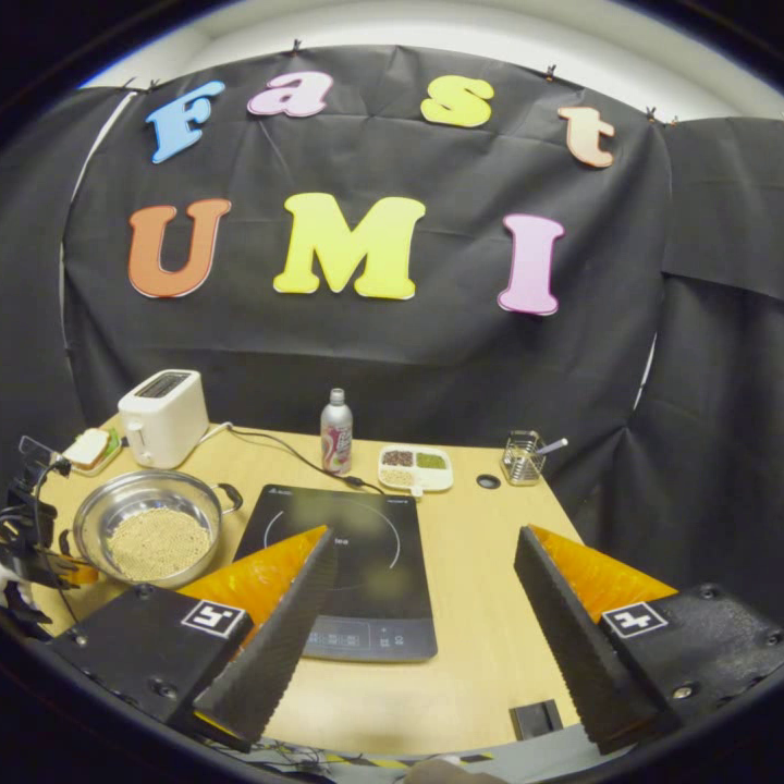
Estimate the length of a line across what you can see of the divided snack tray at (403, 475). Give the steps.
Actual size ≈ 16.4 cm
Edge pixels: (377, 466), (452, 475)
Apparent size = √((452 − 377)² + (475 − 466)²) = 76 px
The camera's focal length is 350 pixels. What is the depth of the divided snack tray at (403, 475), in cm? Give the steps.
Distance = focal length × actual size ÷ apparent size = 350 × 16.4 ÷ 76 = 75.5 cm
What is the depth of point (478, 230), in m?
0.80
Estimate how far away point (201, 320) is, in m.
0.80
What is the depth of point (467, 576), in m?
0.48
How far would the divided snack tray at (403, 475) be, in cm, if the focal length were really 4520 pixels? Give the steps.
Distance = focal length × actual size ÷ apparent size = 4520 × 16.4 ÷ 76 = 975.4 cm
